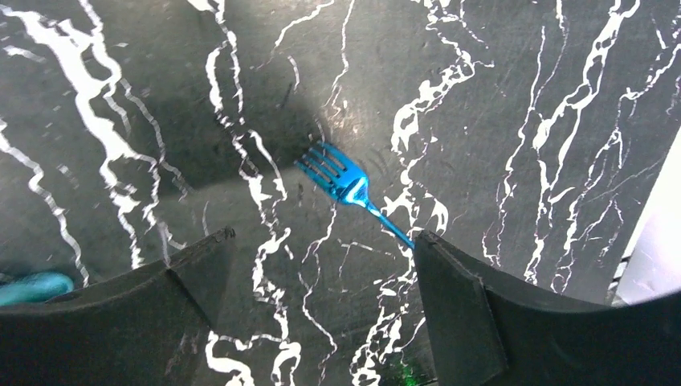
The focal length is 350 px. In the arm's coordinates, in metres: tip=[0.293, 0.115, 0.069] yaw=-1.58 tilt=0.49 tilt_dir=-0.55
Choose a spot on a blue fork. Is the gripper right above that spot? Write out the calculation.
Blue fork: at (334, 172)
Going straight down, the gripper lands at: (298, 184)
Error right in the picture ≈ 0.020 m
Error up in the picture ≈ 0.006 m
Picture right, in the arm's axes = (cos(yaw), sin(yaw)) = (cos(-1.58), sin(-1.58)) = (-0.009, -1.000)
Picture up, in the arm's axes = (-sin(yaw), cos(yaw)) = (1.000, -0.009)
Move = error right × picture right + error up × picture up = 0.020 × (-0.009, -1.000) + 0.006 × (1.000, -0.009) = (0.006, -0.020) m
New position = tip + move = (0.293, 0.115) + (0.006, -0.020) = (0.299, 0.095) m
Length of the move = √(0.006² + (-0.020)²) = 0.021 m
Lined up (within 0.02 m)? 0.021 ≥ 0.02, so no
